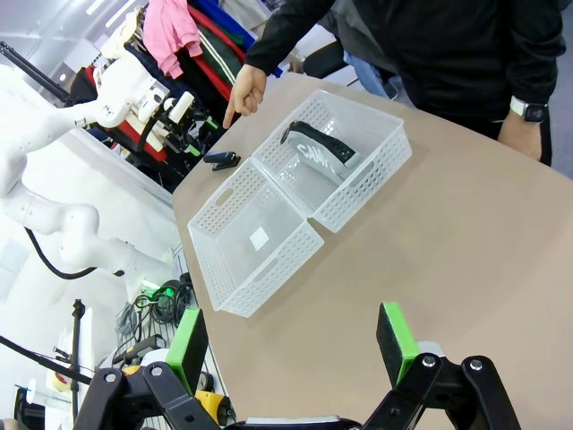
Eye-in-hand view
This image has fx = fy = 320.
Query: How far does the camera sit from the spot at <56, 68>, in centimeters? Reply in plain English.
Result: From where the picture was taken, the spot at <56, 68> is about 301.4 cm away.
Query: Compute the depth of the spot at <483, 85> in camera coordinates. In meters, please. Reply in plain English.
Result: In this image, the depth of the spot at <483, 85> is roughly 0.467 m.
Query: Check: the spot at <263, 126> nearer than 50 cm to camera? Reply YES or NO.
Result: NO
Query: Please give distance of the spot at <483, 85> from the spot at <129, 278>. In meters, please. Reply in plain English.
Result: The direct distance between the spot at <483, 85> and the spot at <129, 278> works out to 1.113 m.
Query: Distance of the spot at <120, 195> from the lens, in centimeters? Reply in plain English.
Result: The distance from the camera to the spot at <120, 195> is 186.3 cm.
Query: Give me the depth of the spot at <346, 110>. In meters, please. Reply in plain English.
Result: Along the camera's viewing axis, the spot at <346, 110> is 0.619 m out.
